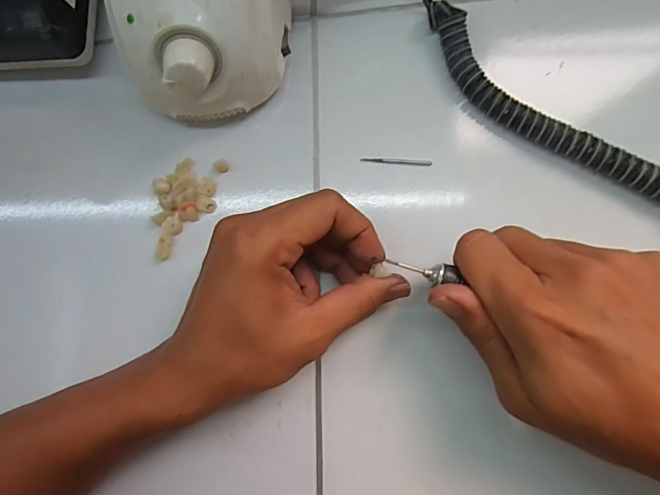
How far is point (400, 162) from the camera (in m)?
0.27
